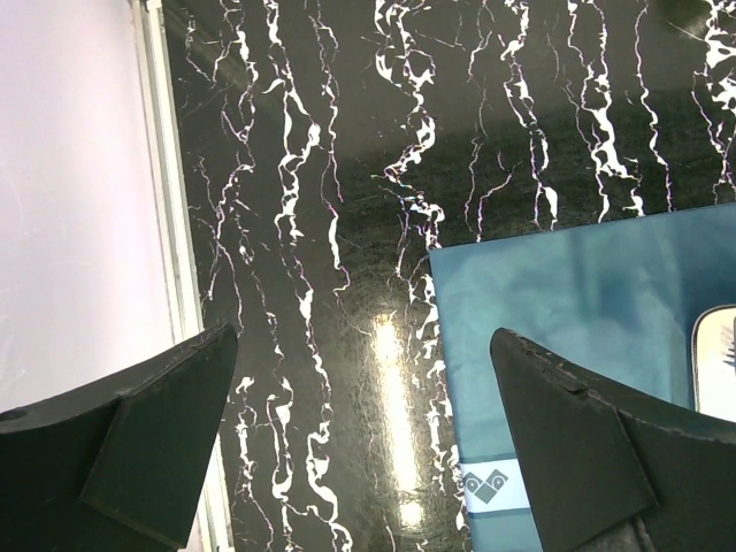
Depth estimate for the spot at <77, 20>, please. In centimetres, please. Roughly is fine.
Roughly 41 cm.

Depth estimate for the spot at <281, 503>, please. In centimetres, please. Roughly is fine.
Roughly 44 cm.

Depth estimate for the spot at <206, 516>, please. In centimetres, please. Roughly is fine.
Roughly 46 cm.

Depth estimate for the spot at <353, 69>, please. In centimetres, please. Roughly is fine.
Roughly 42 cm.

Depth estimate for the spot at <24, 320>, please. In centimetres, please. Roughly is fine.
Roughly 33 cm.

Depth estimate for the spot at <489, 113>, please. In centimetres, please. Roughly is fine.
Roughly 40 cm.

